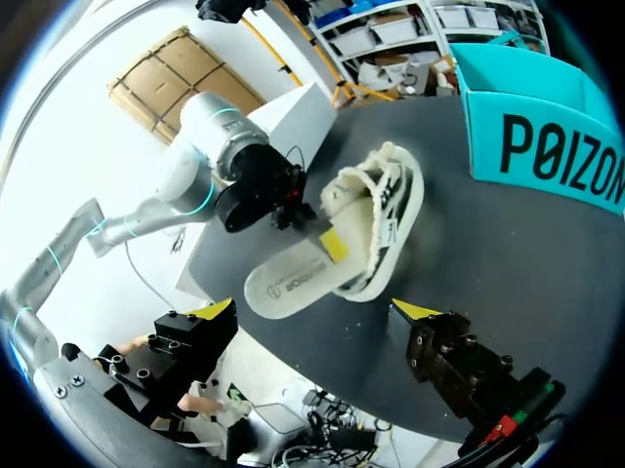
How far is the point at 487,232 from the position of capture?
20.7 centimetres

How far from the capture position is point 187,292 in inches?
41.33

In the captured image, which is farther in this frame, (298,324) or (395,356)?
(298,324)

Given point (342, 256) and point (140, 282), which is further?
point (140, 282)

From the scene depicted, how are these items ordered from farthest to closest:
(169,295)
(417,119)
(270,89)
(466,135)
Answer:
(270,89) > (169,295) > (417,119) > (466,135)

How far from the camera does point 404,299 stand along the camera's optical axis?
0.239 metres

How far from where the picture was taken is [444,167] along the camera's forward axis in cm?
29.5

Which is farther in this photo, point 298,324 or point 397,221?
point 298,324

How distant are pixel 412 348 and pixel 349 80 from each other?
266.1cm

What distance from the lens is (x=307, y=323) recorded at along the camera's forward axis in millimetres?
300

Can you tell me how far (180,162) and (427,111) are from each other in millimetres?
537

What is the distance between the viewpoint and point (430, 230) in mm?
264

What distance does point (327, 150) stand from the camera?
1.679ft

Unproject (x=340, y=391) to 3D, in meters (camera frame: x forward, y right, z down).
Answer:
(0.214, 0.038, 0.217)

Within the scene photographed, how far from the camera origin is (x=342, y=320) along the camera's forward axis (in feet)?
0.894

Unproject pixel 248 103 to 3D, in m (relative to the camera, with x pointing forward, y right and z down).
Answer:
(1.412, -0.526, -1.048)

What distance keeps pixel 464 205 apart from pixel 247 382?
60.33 inches

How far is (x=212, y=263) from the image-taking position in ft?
1.829

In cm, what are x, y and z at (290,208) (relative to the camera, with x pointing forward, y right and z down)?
(24.9, -2.6, -2.7)

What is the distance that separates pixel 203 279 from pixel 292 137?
47.2 cm

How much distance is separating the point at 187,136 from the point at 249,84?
1595 mm

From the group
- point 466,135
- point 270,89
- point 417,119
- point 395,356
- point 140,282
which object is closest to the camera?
point 395,356

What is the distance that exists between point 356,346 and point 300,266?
5.42 inches
